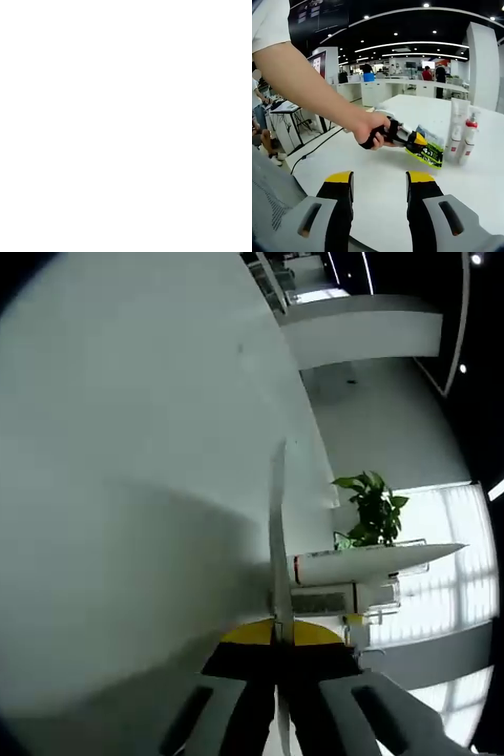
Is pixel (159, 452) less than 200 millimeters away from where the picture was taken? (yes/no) Yes
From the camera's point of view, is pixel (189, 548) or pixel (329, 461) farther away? I think pixel (329, 461).
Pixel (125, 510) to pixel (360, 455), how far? They're about 2741 millimeters apart.
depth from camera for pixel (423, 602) 1675 millimeters or so.
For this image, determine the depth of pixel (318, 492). About 650 millimeters from the camera.
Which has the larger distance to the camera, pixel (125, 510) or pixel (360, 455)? Pixel (360, 455).
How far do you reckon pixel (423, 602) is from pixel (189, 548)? Somewhere around 2623 millimeters.
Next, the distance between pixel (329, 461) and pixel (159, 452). Looks like 2669 millimeters.
